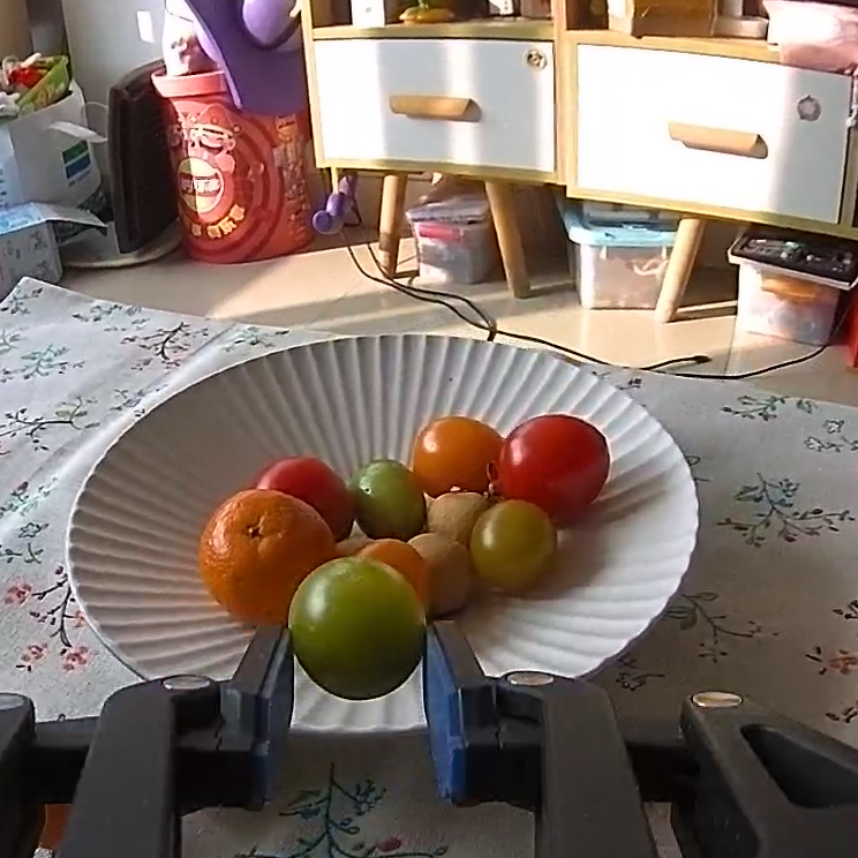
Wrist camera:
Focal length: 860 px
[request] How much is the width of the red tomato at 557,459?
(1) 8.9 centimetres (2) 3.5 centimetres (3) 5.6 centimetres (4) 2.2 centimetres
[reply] 2
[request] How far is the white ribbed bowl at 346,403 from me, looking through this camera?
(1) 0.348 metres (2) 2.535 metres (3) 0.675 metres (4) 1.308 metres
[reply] 1
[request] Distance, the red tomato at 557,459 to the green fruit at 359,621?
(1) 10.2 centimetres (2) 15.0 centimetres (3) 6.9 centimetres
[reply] 2
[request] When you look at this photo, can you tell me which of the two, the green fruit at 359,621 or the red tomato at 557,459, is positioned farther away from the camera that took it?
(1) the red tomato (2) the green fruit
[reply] 1
